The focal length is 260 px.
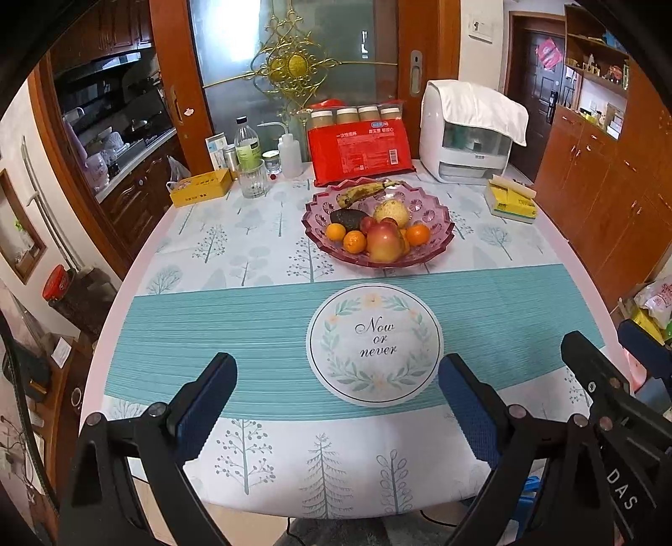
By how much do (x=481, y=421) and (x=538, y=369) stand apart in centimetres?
37.3

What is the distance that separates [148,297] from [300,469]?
44.2 cm

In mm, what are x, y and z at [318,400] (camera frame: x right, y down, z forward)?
(-21, 152, 314)

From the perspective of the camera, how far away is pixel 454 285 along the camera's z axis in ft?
1.380

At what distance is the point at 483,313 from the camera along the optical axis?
0.380 meters

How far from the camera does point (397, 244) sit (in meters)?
0.384

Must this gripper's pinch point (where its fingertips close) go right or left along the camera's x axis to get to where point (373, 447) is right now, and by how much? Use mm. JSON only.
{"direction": "right", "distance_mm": 48}

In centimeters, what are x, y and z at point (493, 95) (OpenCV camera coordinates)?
(42.0, -49.9, 44.7)

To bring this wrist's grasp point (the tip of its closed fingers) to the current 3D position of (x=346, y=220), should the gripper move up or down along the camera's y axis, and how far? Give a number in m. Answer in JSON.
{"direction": "up", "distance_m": 0.151}

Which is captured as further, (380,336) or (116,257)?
(116,257)

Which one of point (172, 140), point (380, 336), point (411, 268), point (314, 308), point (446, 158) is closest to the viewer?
point (380, 336)

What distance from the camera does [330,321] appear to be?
0.390 metres

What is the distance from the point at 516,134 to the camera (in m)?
0.481

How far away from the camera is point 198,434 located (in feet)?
0.234

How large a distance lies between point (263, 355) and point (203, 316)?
14.3 centimetres

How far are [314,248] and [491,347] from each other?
1.194 feet

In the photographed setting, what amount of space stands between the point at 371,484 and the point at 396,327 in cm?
22.8

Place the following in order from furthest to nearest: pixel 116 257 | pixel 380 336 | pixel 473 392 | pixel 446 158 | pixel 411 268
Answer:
1. pixel 116 257
2. pixel 446 158
3. pixel 411 268
4. pixel 380 336
5. pixel 473 392

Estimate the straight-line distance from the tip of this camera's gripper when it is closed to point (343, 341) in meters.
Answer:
0.243

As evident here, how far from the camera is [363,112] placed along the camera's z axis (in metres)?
0.571

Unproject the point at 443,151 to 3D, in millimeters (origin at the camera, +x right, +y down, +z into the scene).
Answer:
(281, -343, 560)

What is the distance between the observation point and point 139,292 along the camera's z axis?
1.482 feet

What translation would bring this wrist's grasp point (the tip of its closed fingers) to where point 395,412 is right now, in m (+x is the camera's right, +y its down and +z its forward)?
(0.079, 0.130, 0.167)

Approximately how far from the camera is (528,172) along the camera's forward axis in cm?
220.5

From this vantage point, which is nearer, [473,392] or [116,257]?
[473,392]

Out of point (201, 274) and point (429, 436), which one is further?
point (201, 274)

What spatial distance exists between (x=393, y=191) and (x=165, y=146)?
6.134 ft
